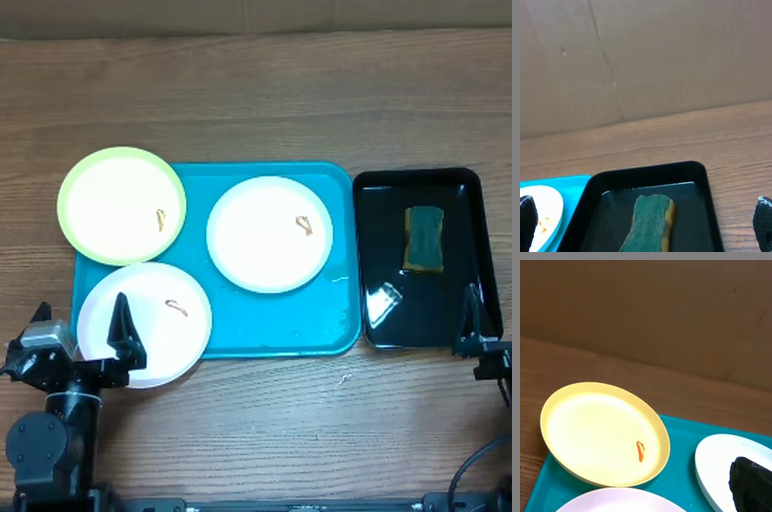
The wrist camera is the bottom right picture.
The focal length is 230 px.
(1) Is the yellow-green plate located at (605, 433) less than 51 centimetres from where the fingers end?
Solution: Yes.
